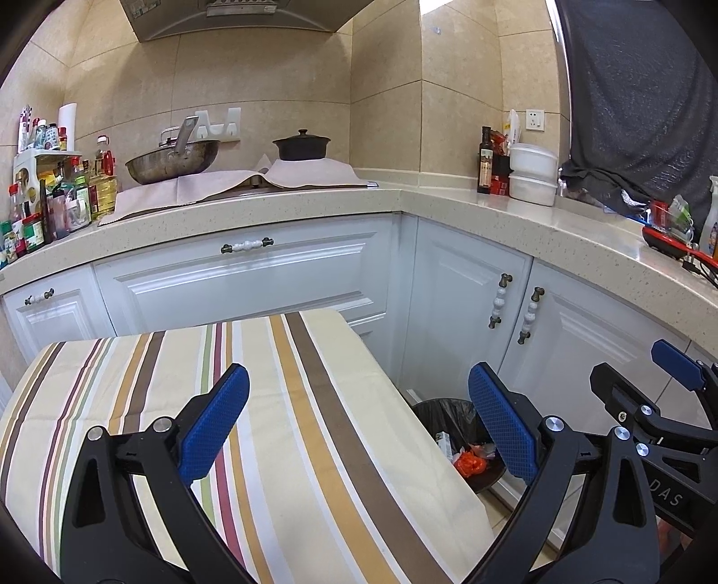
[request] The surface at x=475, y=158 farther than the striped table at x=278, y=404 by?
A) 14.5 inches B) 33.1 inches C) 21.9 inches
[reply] C
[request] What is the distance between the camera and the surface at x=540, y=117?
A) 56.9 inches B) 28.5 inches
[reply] B
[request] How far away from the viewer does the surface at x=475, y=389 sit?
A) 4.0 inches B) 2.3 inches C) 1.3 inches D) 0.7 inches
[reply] A
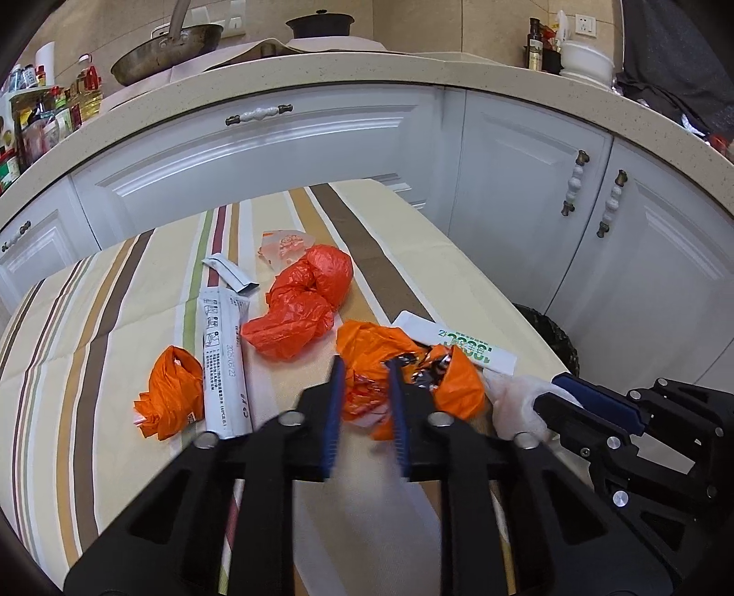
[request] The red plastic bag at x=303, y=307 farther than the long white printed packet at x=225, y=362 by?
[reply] 0.9 inches.
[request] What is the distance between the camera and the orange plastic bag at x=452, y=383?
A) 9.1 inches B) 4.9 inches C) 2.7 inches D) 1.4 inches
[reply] B
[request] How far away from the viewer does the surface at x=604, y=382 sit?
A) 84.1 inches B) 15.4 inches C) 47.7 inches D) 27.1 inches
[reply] B
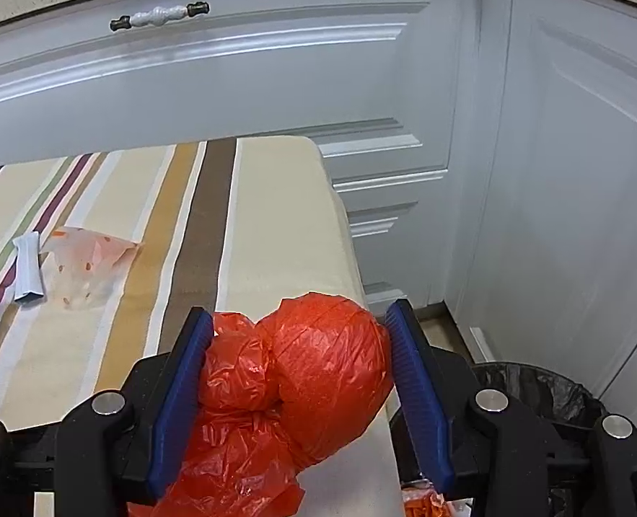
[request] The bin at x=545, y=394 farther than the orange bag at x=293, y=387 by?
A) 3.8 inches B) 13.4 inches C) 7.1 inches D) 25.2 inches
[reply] B
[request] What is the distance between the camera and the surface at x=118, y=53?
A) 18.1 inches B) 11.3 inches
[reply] A
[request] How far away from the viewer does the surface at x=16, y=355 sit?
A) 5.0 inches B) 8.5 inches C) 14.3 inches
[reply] B
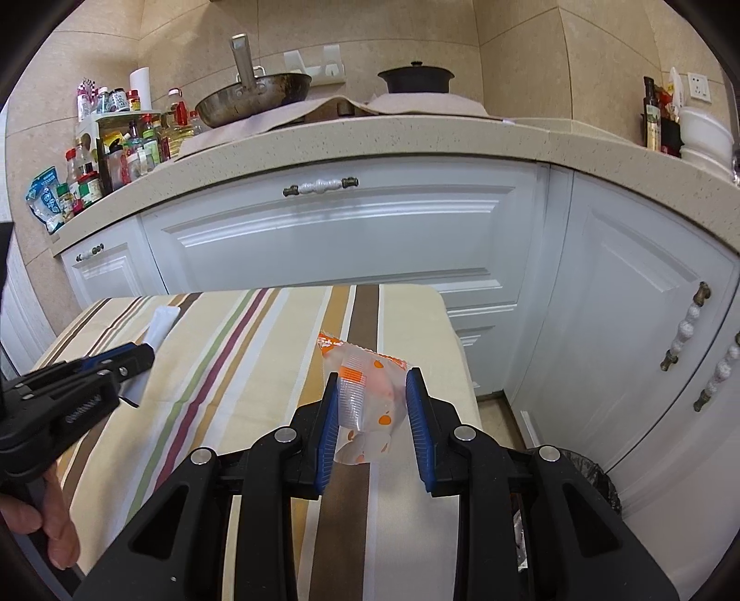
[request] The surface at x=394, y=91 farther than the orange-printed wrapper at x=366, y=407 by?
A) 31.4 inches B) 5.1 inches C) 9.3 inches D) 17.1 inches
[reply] D
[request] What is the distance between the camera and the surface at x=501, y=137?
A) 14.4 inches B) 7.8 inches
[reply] A
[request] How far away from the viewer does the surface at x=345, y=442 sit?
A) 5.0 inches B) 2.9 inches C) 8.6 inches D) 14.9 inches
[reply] A
